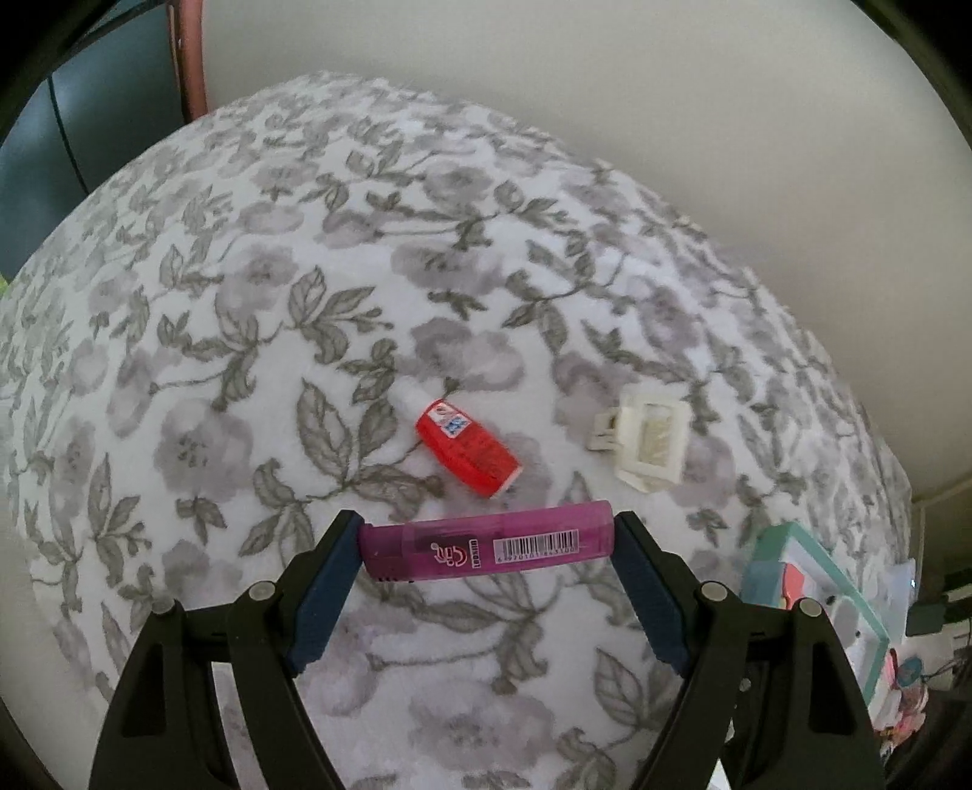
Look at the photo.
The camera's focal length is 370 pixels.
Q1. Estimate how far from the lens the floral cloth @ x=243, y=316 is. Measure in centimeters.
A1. Around 19.8 centimeters.

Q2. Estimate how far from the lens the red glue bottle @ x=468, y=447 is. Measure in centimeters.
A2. Around 17.4 centimeters.

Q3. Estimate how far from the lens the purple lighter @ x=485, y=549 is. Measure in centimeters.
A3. Around 10.6 centimeters.

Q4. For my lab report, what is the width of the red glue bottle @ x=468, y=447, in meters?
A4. About 0.025 meters.

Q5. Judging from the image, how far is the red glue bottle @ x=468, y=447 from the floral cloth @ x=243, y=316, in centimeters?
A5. It's about 16.8 centimeters.

